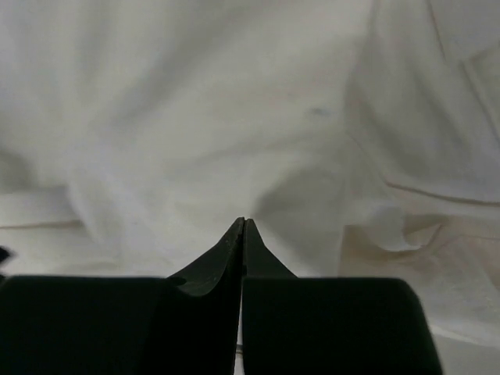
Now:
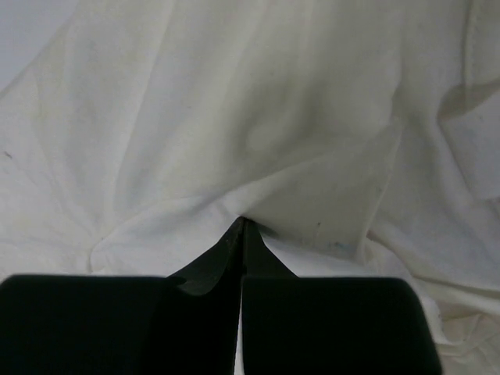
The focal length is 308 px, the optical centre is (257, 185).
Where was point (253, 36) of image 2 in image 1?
out of view
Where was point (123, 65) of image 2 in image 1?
out of view
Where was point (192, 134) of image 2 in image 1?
out of view
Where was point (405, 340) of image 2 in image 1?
on the gripper
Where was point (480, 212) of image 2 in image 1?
out of view
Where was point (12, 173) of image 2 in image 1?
out of view
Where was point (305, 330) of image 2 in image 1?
on the gripper
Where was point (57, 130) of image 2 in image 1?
out of view
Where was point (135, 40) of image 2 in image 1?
out of view
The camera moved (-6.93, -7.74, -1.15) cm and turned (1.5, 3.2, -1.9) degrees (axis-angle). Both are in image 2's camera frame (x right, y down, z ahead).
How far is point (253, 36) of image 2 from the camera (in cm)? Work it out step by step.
Same point in image 1: out of view, so can't triangulate
Depth by eye ≈ 10.5 cm
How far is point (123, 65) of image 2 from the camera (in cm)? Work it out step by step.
Same point in image 1: out of view, so can't triangulate
Depth by eye ≈ 12.6 cm
